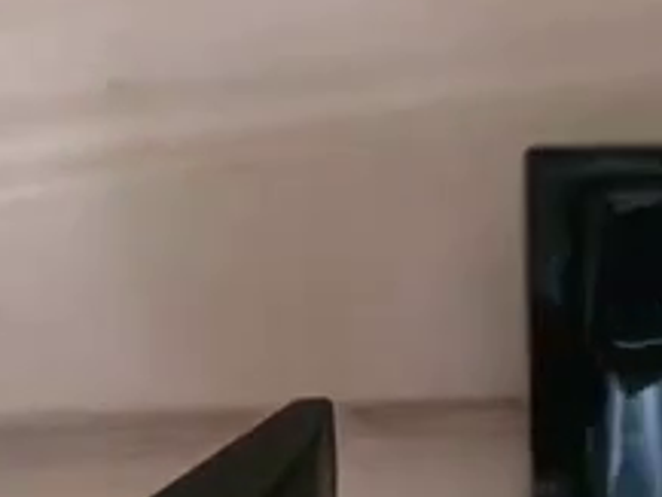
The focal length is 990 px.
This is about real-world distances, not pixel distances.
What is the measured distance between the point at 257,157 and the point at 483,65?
1.02 inches

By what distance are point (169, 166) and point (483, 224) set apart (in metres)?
0.034

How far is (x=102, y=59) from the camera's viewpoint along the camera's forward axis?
0.107 m

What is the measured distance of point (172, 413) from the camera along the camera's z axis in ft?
0.393

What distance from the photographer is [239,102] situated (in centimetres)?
10.6

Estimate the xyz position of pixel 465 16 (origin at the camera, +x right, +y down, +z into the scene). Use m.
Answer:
(0.014, -0.023, 0.099)

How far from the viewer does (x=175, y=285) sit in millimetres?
114

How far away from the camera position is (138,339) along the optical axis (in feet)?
0.385

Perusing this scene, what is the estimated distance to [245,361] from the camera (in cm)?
11.6

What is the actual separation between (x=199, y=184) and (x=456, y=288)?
0.099 ft

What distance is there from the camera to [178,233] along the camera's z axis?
11.2 centimetres

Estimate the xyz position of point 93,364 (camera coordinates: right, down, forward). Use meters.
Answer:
(-0.027, 0.014, 0.119)

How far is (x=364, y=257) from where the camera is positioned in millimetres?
109

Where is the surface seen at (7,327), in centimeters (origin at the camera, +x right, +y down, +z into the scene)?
(-3.7, 0.9, 12.0)

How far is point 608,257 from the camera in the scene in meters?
0.091

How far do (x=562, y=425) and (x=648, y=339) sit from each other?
1.2cm

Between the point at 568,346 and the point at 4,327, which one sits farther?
the point at 4,327

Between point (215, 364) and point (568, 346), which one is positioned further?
point (215, 364)

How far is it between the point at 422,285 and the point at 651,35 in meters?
0.036

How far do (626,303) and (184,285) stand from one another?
0.050 m
